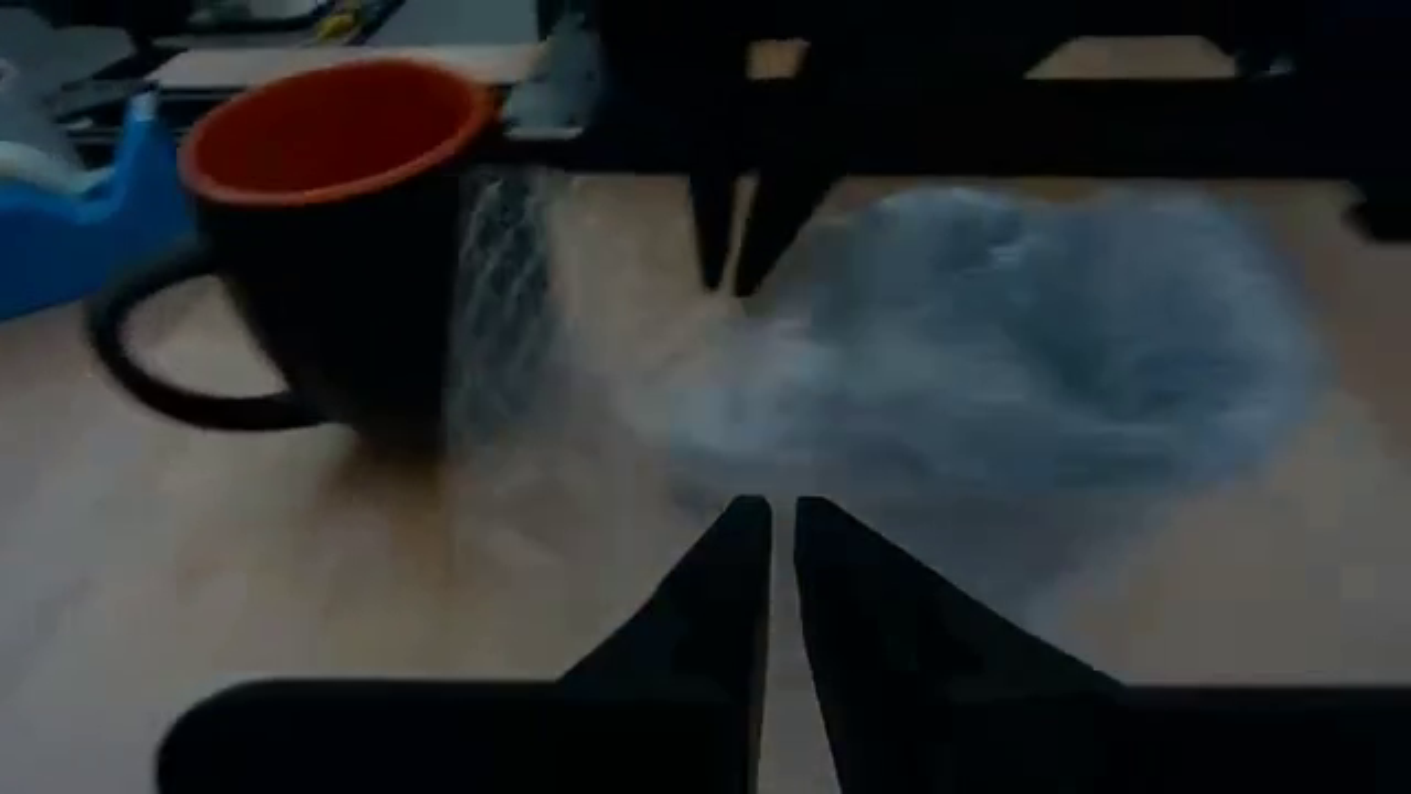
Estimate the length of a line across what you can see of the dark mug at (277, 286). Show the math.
Physical size ≈ 11.7 cm
Edges: (253, 428), (314, 72)
Size in the image = √((314 - 253)² + (428 - 72)²) = 361 px
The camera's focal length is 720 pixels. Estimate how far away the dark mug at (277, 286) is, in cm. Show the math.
Distance = focal length × physical size / size in the image = 720 × 11.7 / 361 = 23.3 cm
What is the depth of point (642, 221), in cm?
35.3
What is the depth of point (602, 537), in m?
0.234
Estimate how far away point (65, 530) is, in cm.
24.3
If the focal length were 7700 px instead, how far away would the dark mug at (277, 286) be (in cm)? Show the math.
Distance = focal length × physical size / size in the image = 7700 × 11.7 / 361 = 249.6 cm
